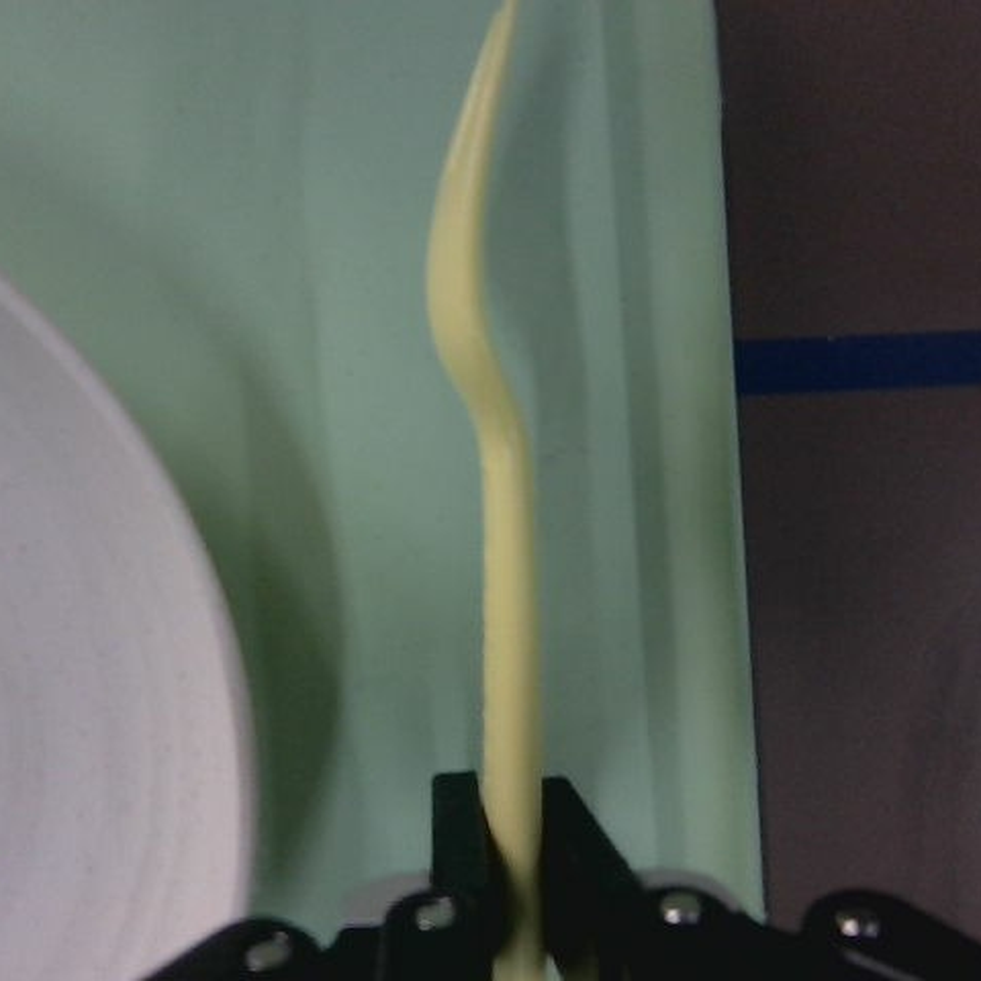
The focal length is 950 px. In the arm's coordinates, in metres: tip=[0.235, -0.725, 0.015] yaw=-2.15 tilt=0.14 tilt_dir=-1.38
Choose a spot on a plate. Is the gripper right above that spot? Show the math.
Plate: at (19, 785)
Going straight down, the gripper lands at: (501, 815)
Offset right in the picture ≈ -0.082 m
Offset up in the picture ≈ 0.011 m
Picture right, in the arm's axes = (cos(yaw), sin(yaw)) = (cos(-2.15), sin(-2.15)) = (-0.547, -0.837)
Picture up, in the arm's axes = (-sin(yaw), cos(yaw)) = (0.837, -0.547)
Move = offset right * picture right + offset up * picture up = -0.082 * (-0.547, -0.837) + 0.011 * (0.837, -0.547) = (0.054, 0.063) m
New position = tip + move = (0.235, -0.725) + (0.054, 0.063) = (0.289, -0.662) m
Distance to move = sqrt(0.054^2 + 0.063^2) = 0.083 m
Lined up (within 0.02 m)? 0.083 >= 0.02, so no
